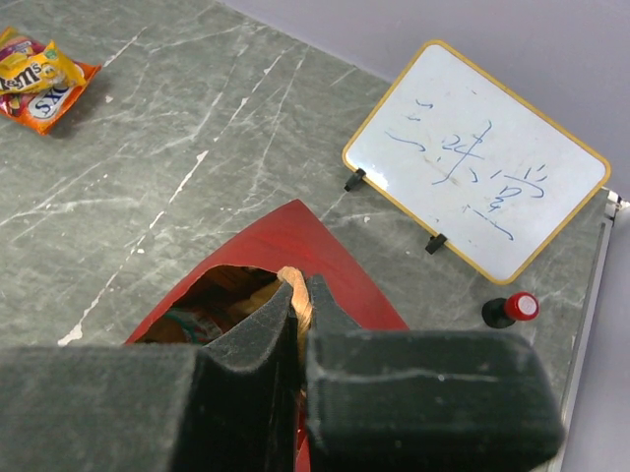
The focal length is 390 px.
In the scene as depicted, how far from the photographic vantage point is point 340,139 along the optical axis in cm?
61.4

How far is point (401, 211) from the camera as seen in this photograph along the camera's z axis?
0.581 m

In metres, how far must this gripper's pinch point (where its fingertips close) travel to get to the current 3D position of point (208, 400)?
0.113

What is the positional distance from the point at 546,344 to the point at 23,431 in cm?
62.4

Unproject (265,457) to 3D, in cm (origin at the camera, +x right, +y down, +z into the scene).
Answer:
(-1.0, 3.8, 6.4)

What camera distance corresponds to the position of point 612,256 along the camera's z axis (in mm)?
612

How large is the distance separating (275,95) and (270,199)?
18.6 cm

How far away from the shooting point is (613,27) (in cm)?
44.8

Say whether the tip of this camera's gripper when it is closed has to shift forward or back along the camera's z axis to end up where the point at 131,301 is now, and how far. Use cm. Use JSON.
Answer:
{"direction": "forward", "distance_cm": 34.2}

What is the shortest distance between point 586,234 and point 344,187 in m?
0.392

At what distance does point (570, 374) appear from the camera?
535mm

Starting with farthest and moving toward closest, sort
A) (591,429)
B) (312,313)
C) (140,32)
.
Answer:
1. (140,32)
2. (591,429)
3. (312,313)

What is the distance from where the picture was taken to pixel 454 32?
0.547 meters

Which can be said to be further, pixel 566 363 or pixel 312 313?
pixel 566 363

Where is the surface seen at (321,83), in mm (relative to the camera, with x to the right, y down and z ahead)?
(-2, -253, 650)

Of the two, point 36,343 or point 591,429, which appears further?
point 591,429

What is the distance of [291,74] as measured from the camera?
0.649 metres

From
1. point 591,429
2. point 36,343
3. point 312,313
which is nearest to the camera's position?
point 312,313

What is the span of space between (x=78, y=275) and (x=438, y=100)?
0.531 m

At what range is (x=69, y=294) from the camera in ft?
1.594

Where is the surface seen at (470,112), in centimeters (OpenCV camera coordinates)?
(20.0, -16.3, 52.1)

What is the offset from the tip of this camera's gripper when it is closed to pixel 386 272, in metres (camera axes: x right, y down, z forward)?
(0.093, 0.039, 0.394)

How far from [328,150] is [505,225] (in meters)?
0.279

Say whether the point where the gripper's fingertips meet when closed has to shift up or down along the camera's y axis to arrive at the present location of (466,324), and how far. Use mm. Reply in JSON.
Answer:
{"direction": "down", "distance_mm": 109}

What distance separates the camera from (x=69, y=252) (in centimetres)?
50.5

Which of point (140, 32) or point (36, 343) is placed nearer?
point (36, 343)

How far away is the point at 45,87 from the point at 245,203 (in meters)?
0.320
